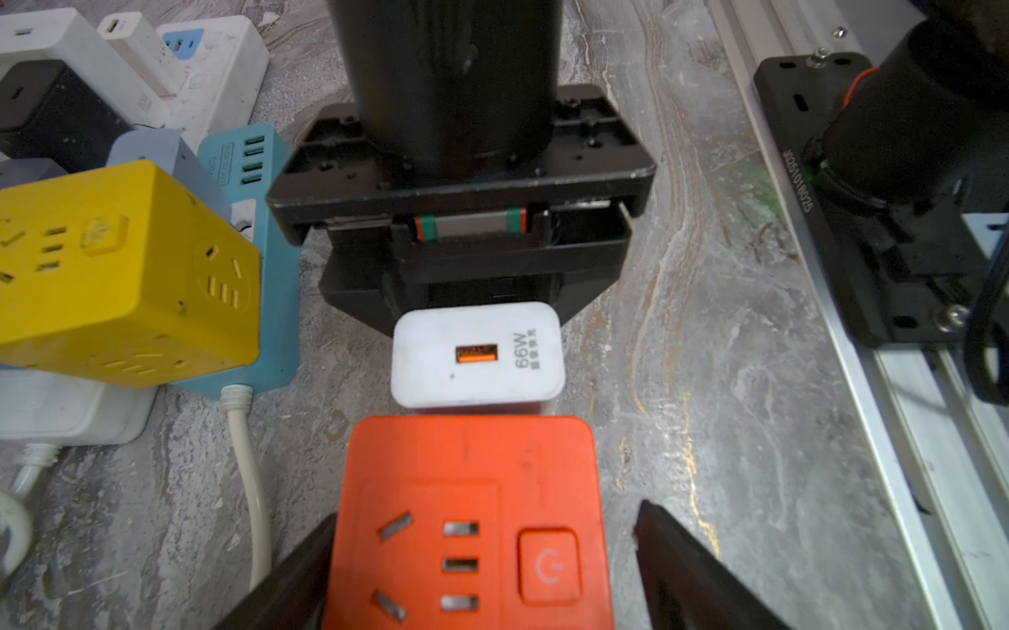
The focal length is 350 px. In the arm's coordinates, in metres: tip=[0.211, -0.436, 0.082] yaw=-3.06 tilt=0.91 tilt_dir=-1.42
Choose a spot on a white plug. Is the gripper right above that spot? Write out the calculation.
White plug: pixel (474, 357)
Spot straight below the gripper: (495, 521)
Error right in the image ≈ -0.004 m
Error up in the image ≈ 0.038 m
Image right, in the arm's axes = (cos(yaw), sin(yaw)) = (cos(-3.06), sin(-3.06)) = (-0.997, -0.082)
Image up, in the arm's axes = (-sin(yaw), cos(yaw)) = (0.082, -0.997)
Move = error right · image right + error up · image up = -0.004 · (-0.997, -0.082) + 0.038 · (0.082, -0.997) = (0.007, -0.038) m
Goal = tip + move = (0.211, -0.436) + (0.007, -0.038) = (0.218, -0.474) m
Distance to move = √(0.007² + (-0.038)²) = 0.039 m
Lined up (within 0.02 m)? 0.039 ≥ 0.02, so no
